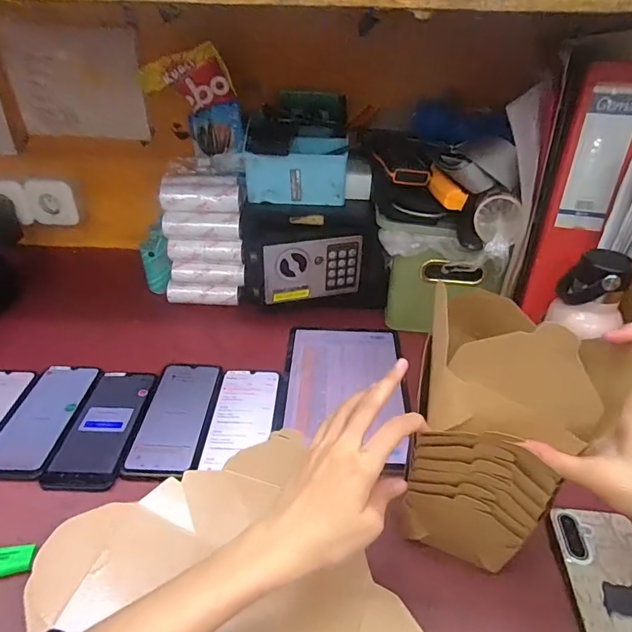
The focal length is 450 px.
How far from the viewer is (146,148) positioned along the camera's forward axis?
2.561 ft

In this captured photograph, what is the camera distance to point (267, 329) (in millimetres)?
691

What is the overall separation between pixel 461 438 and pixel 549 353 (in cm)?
8.6

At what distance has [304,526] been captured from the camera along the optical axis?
0.961ft

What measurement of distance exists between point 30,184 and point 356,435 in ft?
2.50

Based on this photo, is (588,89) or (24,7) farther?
(24,7)

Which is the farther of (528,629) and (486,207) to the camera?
(486,207)

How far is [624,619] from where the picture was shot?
1.184 ft

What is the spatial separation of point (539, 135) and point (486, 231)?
0.378 feet

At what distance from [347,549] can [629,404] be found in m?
0.20

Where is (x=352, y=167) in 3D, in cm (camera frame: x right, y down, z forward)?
(5.8, -23.7, 71.3)

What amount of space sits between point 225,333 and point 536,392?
495 mm

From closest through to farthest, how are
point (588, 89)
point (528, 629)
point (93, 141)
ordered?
point (528, 629) → point (588, 89) → point (93, 141)

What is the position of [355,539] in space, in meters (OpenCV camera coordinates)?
(0.026, 0.145, 0.290)

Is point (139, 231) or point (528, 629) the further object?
point (139, 231)

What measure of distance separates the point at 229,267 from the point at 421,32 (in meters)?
0.46

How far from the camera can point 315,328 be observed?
2.289ft

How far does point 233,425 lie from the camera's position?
533 mm

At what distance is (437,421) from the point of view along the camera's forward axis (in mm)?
336

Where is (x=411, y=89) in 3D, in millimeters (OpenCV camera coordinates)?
(156, -369, 724)

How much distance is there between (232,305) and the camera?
2.412ft

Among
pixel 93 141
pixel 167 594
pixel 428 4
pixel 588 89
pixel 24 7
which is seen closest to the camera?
pixel 167 594

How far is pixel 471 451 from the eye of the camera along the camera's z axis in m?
0.31
